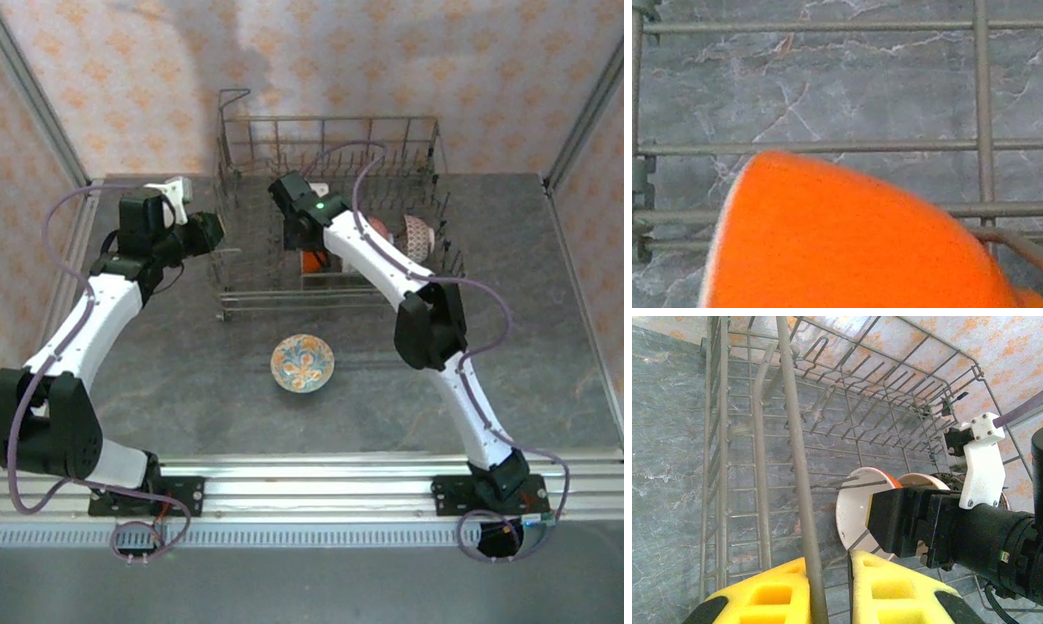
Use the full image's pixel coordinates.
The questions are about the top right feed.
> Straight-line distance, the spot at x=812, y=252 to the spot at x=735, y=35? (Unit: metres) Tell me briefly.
Straight-line distance, the spot at x=812, y=252 to the spot at x=735, y=35: 0.161 m.
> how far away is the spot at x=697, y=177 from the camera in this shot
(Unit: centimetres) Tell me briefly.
The spot at x=697, y=177 has a depth from the camera of 20.6 cm.
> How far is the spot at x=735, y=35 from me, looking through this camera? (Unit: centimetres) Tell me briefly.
The estimated depth of the spot at x=735, y=35 from the camera is 21.9 cm.
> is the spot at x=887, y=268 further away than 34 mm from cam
yes
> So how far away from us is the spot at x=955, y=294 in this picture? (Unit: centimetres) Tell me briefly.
From where the picture was taken, the spot at x=955, y=294 is about 7.7 cm away.
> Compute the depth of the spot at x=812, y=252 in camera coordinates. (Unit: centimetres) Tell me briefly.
Measured from the camera, the spot at x=812, y=252 is 7.3 cm away.
